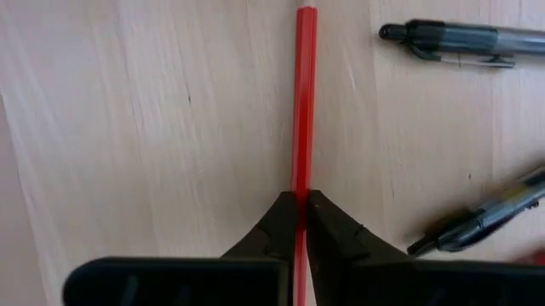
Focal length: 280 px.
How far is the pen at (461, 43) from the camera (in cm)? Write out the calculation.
Real size ~ 1.5 cm
Endpoints: (460, 64), (463, 23)
Size in the image = sqrt((463 - 460)**2 + (64 - 23)**2) = 41 px
Depth = focal length * real size / size in the image = 280 * 1.5 / 41 = 10.2 cm
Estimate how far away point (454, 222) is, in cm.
10.8
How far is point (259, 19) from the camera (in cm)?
9.9
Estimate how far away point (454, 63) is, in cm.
10.4
